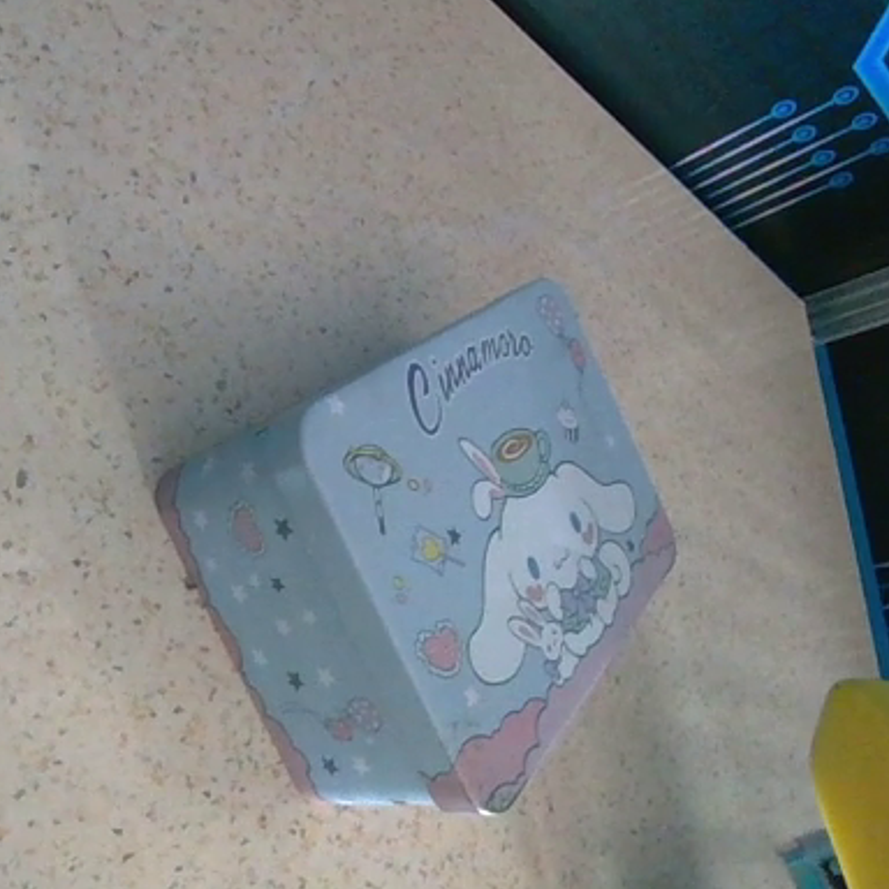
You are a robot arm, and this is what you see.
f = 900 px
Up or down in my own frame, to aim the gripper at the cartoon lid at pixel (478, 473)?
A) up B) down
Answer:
B) down
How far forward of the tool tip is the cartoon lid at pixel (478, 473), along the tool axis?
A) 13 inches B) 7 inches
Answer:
B) 7 inches
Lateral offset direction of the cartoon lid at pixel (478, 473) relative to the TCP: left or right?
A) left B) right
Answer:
B) right
